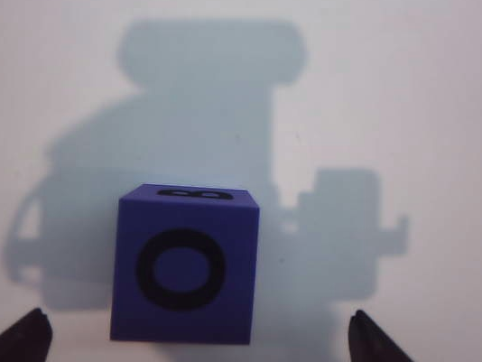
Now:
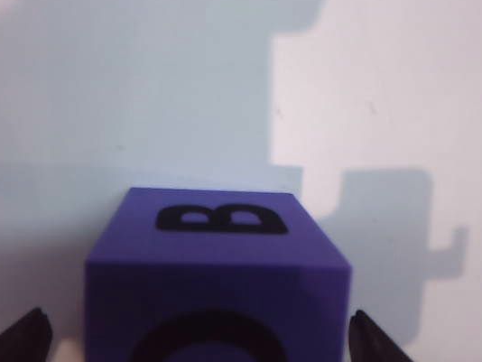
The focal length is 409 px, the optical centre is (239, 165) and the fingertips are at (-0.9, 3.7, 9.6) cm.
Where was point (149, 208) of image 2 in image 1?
[153, 189]
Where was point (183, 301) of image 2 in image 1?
[169, 222]
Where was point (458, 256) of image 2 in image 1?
[402, 235]
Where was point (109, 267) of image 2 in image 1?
[131, 200]
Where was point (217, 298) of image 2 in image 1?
[187, 221]
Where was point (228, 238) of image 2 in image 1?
[197, 198]
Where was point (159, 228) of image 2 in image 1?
[159, 194]
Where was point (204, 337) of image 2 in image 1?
[180, 243]
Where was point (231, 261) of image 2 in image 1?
[195, 201]
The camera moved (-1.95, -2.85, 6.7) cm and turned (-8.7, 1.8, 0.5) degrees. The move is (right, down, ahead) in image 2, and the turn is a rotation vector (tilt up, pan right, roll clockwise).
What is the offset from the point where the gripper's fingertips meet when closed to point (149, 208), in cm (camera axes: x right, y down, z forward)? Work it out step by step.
In image 1: (153, 189)
Lens distortion: small
With the camera's turn undone = (153, 189) rotated by (8.7, -1.8, -0.5) degrees = (139, 128)
Disparity in y = 128 - 208 = -80 px
Pixels from centre = 128 - 165 = -37 px
Depth = (focal length × move down - pixels from centre × move ahead) / disparity = (409 × (-2.85) - (-37) × 6.7) / (-80) = (-1165.65 - (-247.9)) / (-80) = -917.75 / (-80) = 11.5 cm
Right of the camera = (x - centre x) × depth / focal length = (149 - 239) × 11.5 / 409 = -2.5 cm
Down from the camera = (y - centre y) × depth / focal length = (208 - 165) × 11.5 / 409 = 1.2 cm
From the fingertips = (right, down, depth) - fingertips = (-2.5, 1.2, 11.5) - (-0.9, 3.7, 9.6) = (-1.6, -2.5, 1.9) cm
Would the fingertips close on that exact spot? no
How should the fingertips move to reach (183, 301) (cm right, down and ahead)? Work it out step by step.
In image 1: (169, 222)
Lens distortion: small
With the camera's turn undone = (169, 222) rotated by (8.7, -1.8, -0.5) degrees = (157, 160)
Disparity in y = 160 - 301 = -141 px
Pixels from centre = 160 - 165 = -5 px
Depth = (focal length × move down - pixels from centre × move ahead) / disparity = (409 × (-2.85) - (-5) × 6.7) / (-141) = (-1165.65 - (-33.5)) / (-141) = -1132.15 / (-141) = 8.0 cm
Right of the camera = (x - centre x) × depth / focal length = (183 - 239) × 8.0 / 409 = -1.1 cm
Down from the camera = (y - centre y) × depth / focal length = (301 - 165) × 8.0 / 409 = 2.7 cm
From the fingertips = (right, down, depth) - fingertips = (-1.1, 2.7, 8.0) - (-0.9, 3.7, 9.6) = (-0.2, -1.0, -1.6) cm
Would the fingertips close on that exact spot? maybe
